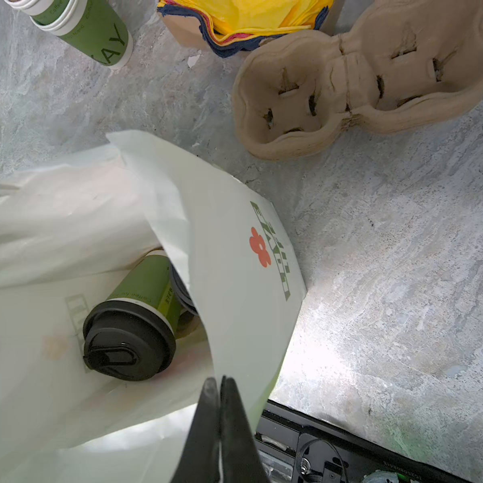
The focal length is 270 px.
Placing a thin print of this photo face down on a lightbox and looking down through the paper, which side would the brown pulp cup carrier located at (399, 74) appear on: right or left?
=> left
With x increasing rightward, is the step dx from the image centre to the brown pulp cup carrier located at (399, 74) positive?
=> yes
